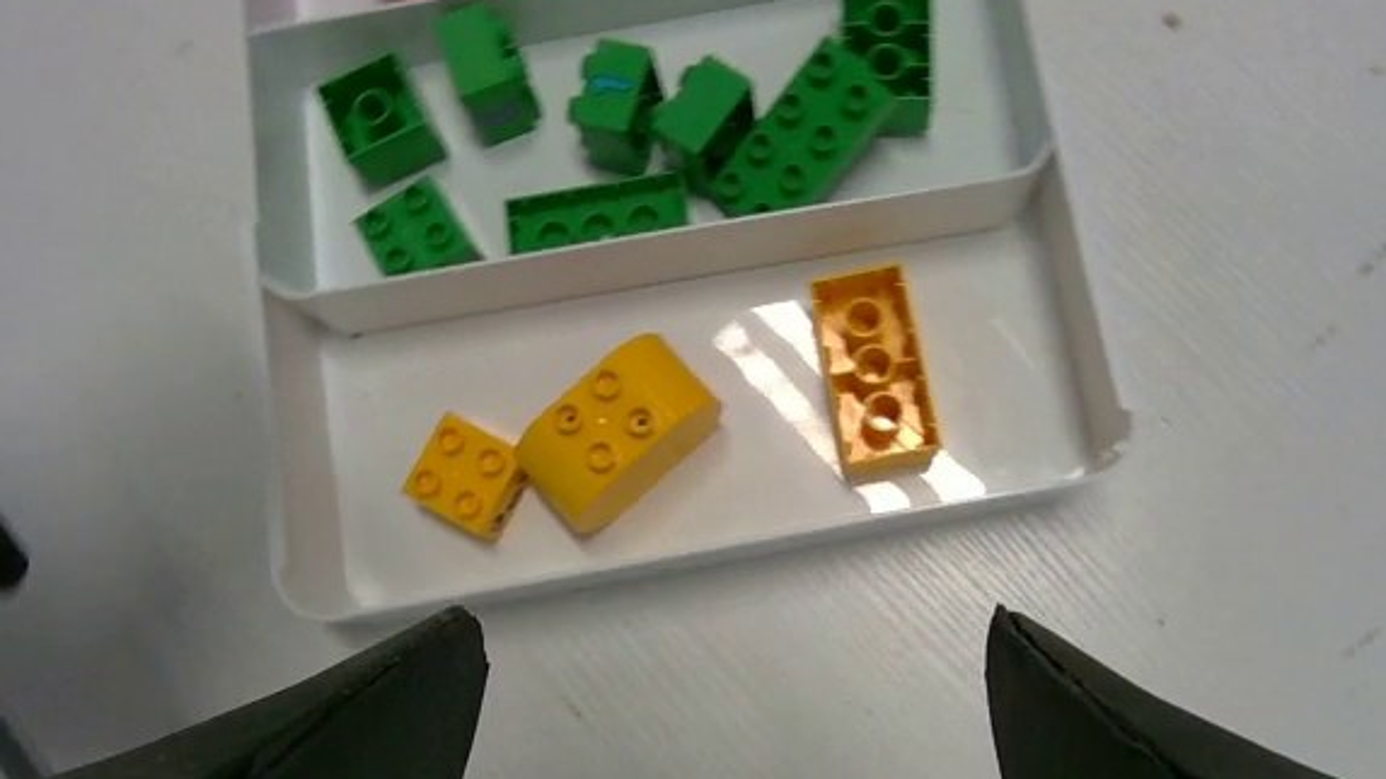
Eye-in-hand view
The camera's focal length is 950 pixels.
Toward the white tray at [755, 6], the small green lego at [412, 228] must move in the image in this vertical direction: up.
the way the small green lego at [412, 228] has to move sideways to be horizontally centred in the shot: right.
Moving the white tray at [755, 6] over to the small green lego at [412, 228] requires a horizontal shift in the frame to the left.
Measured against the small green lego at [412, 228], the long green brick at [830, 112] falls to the right in the image.
